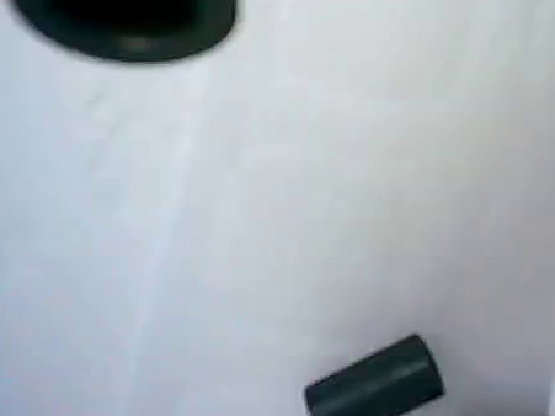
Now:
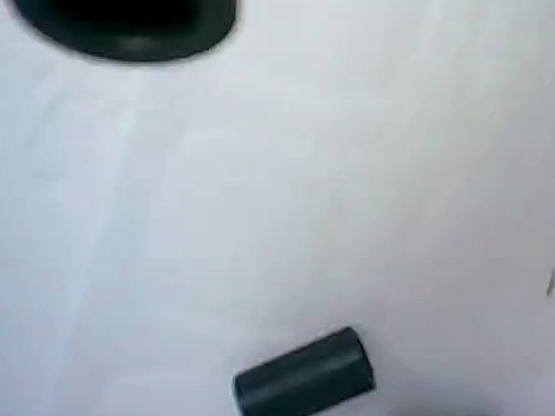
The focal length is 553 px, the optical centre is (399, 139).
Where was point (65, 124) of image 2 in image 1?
[32, 135]
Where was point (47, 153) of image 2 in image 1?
[14, 165]
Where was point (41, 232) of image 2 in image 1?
[11, 244]
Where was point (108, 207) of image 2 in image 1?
[79, 216]
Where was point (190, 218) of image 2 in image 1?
[162, 224]
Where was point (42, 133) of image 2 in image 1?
[8, 145]
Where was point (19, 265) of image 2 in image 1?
out of view
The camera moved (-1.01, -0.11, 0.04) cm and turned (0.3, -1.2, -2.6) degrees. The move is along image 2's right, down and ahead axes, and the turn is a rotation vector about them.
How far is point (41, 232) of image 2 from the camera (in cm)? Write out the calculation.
In image 1: (11, 244)
Lens distortion: small
Corrected for the turn = (11, 244) rotated by (-0.3, 1.2, 2.6) degrees = (23, 228)
Disparity in x = 23 − 41 = -18 px
Pixels from centre = 23 − 399 = -376 px
Depth = (focal length × move right − pixels from centre × move ahead) ÷ disparity = (553 × (-1.01) − (-376) × 0.04) ÷ (-18) = (-558.53 − (-15.04)) ÷ (-18) = -543.49 ÷ (-18) = 30.2 cm
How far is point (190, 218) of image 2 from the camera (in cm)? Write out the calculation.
In image 1: (162, 224)
Lens distortion: small
Corrected for the turn = (162, 224) rotated by (-0.3, 1.2, 2.6) degrees = (172, 216)
Disparity in x = 172 − 190 = -18 px
Pixels from centre = 172 − 399 = -227 px
Depth = (focal length × move right − pixels from centre × move ahead) ÷ disparity = (553 × (-1.01) − (-227) × 0.04) ÷ (-18) = (-558.53 − (-9.08)) ÷ (-18) = -549.45 ÷ (-18) = 30.5 cm
